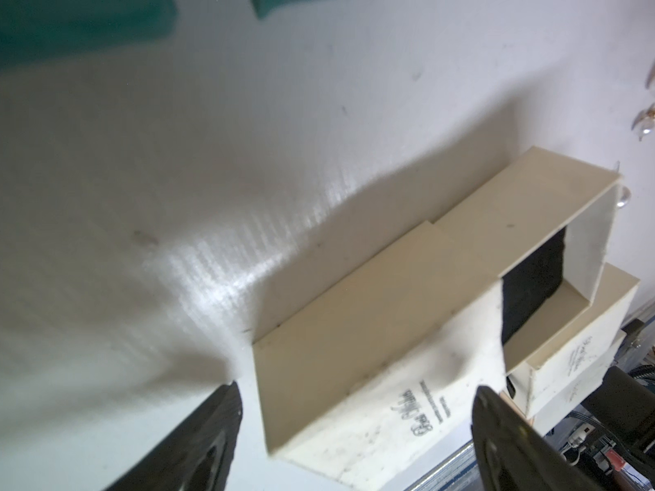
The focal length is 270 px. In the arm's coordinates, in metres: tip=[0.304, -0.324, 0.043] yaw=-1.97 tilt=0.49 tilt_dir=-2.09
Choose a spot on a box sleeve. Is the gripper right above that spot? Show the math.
Box sleeve: pixel (346, 339)
Going straight down, the gripper lands at: (353, 397)
Gap right in the picture ≈ -0.001 m
Gap up in the picture ≈ 0.025 m
Picture right, in the arm's axes = (cos(yaw), sin(yaw)) = (cos(-1.97), sin(-1.97)) = (-0.389, -0.921)
Picture up, in the arm's axes = (-sin(yaw), cos(yaw)) = (0.921, -0.389)
Move = gap right * picture right + gap up * picture up = -0.001 * (-0.389, -0.921) + 0.025 * (0.921, -0.389) = (0.023, -0.009) m
Goal = tip + move = (0.304, -0.324) + (0.023, -0.009) = (0.327, -0.333) m
Distance to move = sqrt(0.023^2 + (-0.009)^2) = 0.025 m
Lined up (within 0.02 m)? 0.025 >= 0.02, so no
